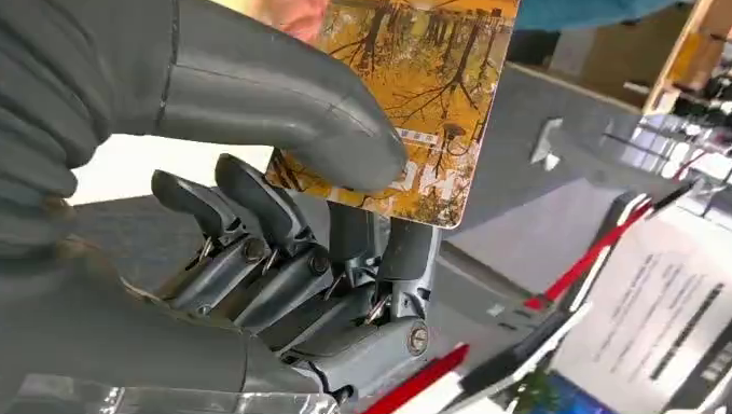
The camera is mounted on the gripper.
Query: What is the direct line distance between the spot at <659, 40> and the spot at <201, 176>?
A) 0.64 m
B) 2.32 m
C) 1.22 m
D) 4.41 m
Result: B
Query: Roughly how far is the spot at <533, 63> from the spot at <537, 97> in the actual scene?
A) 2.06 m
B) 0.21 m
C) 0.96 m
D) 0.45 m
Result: D
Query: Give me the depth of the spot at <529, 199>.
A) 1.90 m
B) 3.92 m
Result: B
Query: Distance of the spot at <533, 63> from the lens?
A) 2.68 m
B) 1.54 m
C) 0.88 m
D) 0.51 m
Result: A
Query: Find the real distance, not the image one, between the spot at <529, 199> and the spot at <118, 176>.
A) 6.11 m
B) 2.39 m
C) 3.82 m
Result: C
